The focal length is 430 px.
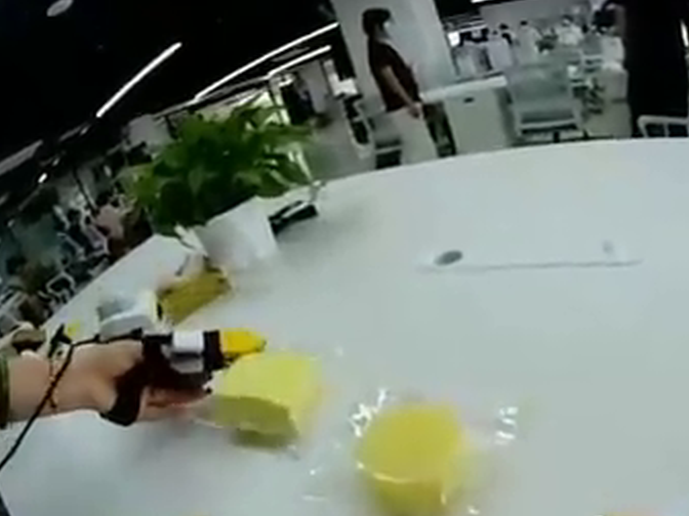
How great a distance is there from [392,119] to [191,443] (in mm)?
3171

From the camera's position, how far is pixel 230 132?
778mm

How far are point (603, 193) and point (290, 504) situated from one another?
640 millimetres

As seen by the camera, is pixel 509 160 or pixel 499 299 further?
pixel 509 160

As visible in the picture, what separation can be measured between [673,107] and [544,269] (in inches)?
98.65

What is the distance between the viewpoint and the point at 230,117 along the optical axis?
0.791 m

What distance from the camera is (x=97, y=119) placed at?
17.464 feet

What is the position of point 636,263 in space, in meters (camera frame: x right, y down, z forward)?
(0.329, -0.007, 0.413)

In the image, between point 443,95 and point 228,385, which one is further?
point 443,95

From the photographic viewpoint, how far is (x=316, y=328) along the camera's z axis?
1.789ft

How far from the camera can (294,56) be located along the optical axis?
18.383ft

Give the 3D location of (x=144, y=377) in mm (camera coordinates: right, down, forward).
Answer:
(-216, 116, 413)

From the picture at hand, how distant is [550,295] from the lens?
424 millimetres

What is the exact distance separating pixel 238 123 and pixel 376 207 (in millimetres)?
340

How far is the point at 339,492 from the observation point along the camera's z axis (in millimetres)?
298

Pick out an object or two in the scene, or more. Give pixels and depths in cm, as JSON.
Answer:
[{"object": "potted plant", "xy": [224, 181], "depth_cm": 77.5}, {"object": "round yellow silicone block", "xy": [413, 453], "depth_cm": 26.1}, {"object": "paler rectangular yellow block", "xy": [265, 392], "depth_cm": 38.2}]

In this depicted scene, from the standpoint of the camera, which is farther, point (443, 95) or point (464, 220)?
point (443, 95)

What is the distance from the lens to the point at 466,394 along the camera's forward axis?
34.3 centimetres
